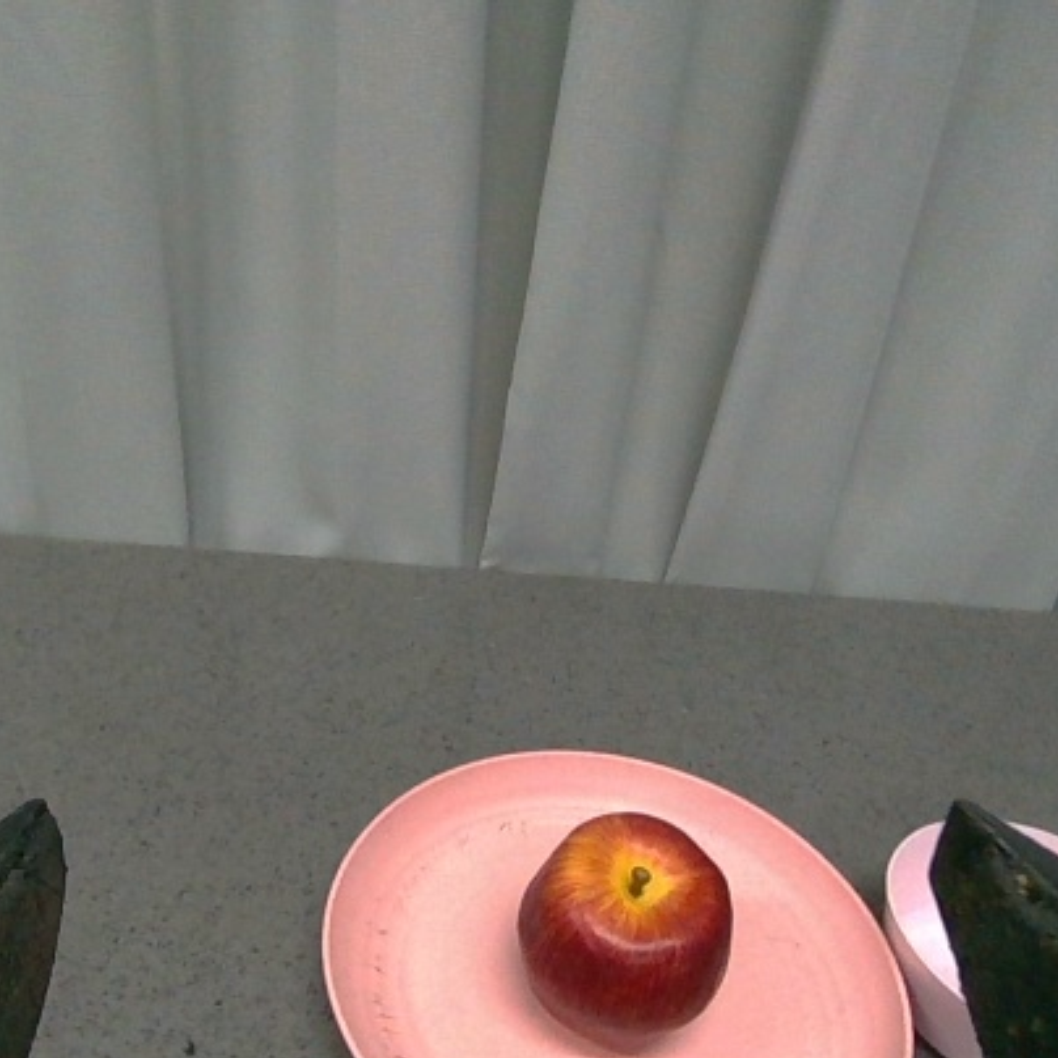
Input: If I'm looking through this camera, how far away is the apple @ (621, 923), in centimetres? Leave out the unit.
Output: 37.0
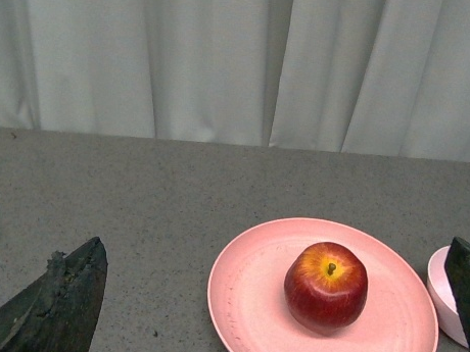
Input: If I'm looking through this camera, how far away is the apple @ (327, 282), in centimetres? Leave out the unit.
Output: 37.1
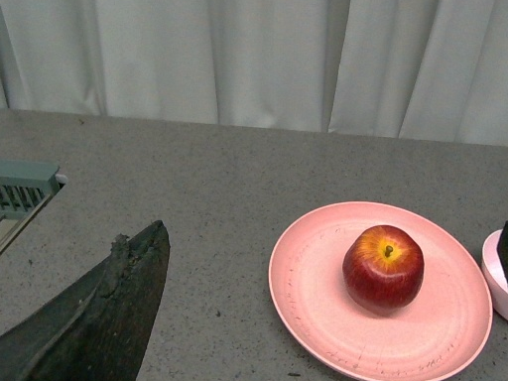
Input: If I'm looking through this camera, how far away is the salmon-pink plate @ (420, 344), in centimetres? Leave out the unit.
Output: 37.6
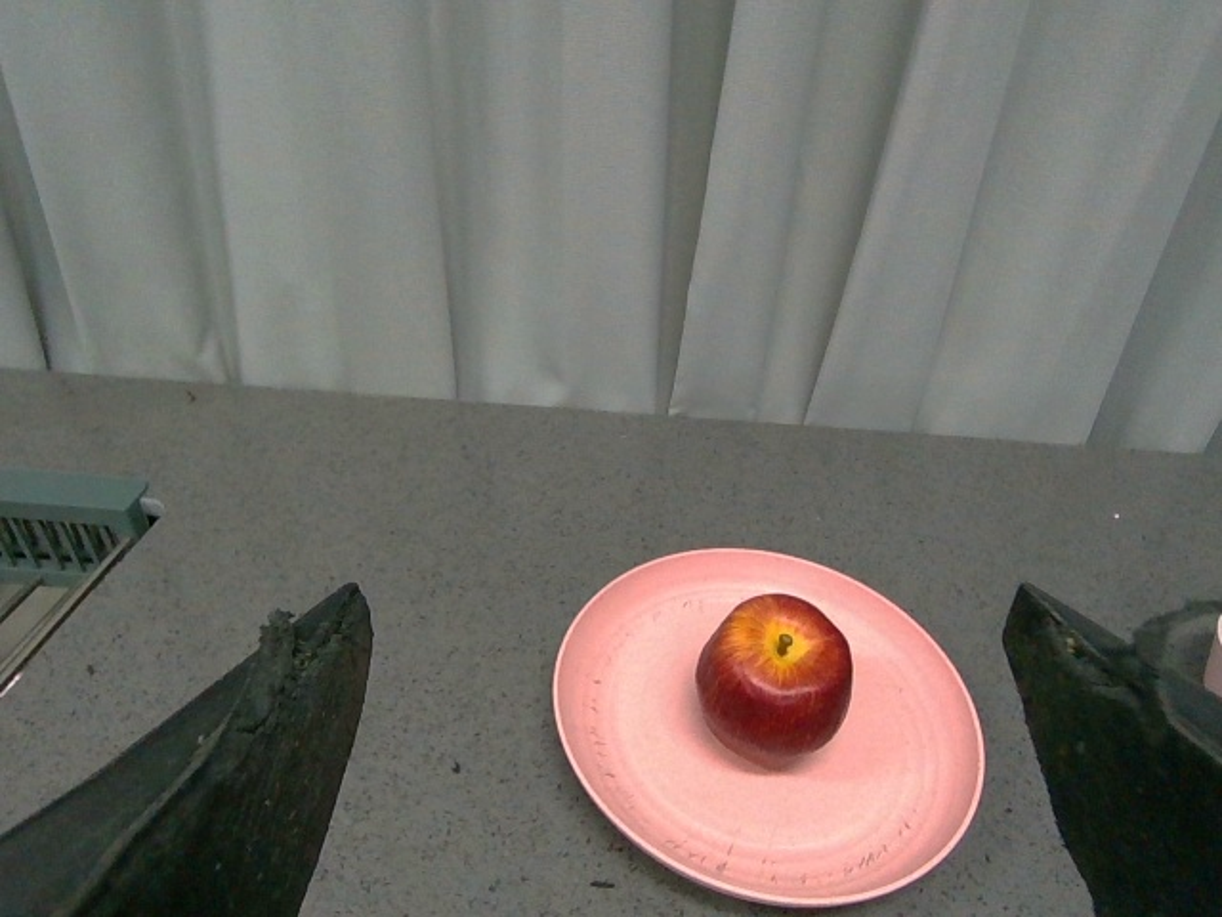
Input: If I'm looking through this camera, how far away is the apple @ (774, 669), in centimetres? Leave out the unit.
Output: 37.0
